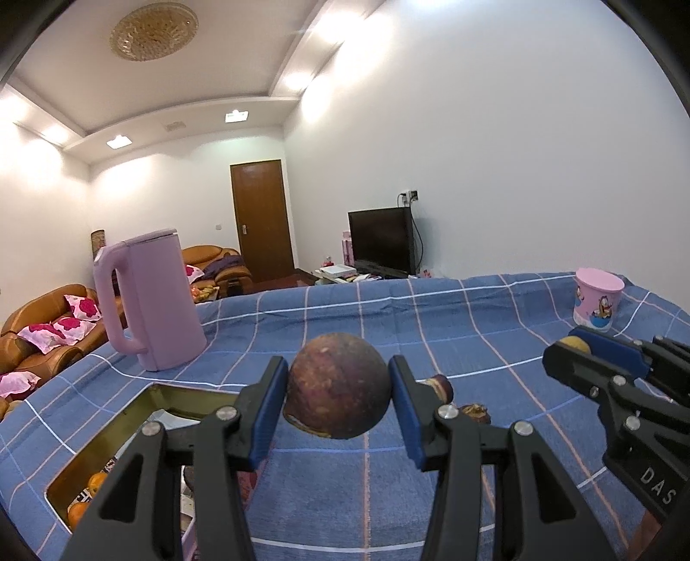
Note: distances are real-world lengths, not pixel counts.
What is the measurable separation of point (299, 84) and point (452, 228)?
291.0 centimetres

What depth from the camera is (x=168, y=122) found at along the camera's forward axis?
261.3cm

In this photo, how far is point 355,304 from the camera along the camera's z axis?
16.81 inches

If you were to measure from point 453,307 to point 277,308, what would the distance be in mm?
297

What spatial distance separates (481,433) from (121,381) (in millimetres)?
464

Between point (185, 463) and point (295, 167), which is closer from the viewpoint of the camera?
point (185, 463)

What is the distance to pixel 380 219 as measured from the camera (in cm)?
181.9

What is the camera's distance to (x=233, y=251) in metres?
3.72

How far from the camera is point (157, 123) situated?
2.49m

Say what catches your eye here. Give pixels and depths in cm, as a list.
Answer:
- table [431, 328]: 38.3 cm
- big purple-brown fruit [338, 391]: 9.5 cm

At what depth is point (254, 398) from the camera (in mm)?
85

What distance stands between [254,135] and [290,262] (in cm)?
238.0

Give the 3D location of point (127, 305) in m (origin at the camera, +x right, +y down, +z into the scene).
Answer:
(-0.322, 0.015, 0.311)

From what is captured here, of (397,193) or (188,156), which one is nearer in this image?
(397,193)

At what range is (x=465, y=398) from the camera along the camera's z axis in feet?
0.77

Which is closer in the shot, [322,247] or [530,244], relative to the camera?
[530,244]

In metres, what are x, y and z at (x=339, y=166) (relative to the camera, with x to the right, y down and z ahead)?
(0.016, -1.310, 2.471)

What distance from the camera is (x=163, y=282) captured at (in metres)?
0.34
